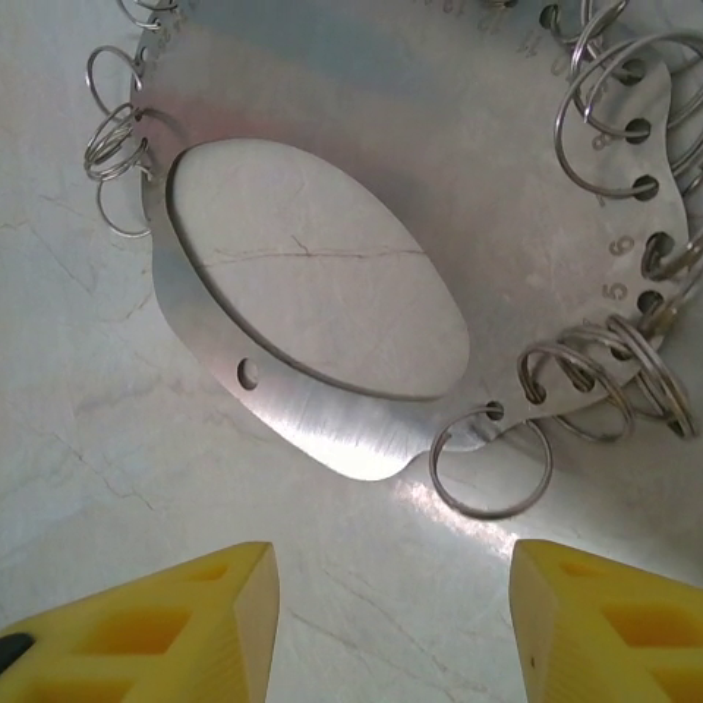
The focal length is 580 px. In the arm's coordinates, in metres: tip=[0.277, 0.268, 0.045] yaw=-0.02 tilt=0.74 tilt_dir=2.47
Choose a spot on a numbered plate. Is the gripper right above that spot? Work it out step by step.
Numbered plate: at (429, 98)
Going straight down, the gripper lands at: (487, 514)
Offset right in the image ≈ -0.011 m
Offset up in the image ≈ 0.088 m
Image right, in the arm's axes = (cos(yaw), sin(yaw)) = (cos(-0.02), sin(-0.02)) = (1.000, -0.020)
Image up, in the arm's axes = (-sin(yaw), cos(yaw)) = (0.020, 1.000)
Move = offset right · image right + offset up · image up = -0.011 · (1.000, -0.020) + 0.088 · (0.020, 1.000) = (-0.009, 0.088) m
Target = tip + move = (0.277, 0.268) + (-0.009, 0.088) = (0.268, 0.356) m
Length of the move = √((-0.009)² + 0.088²) = 0.088 m
Lined up (within 0.02 m)? 0.088 ≥ 0.02, so no
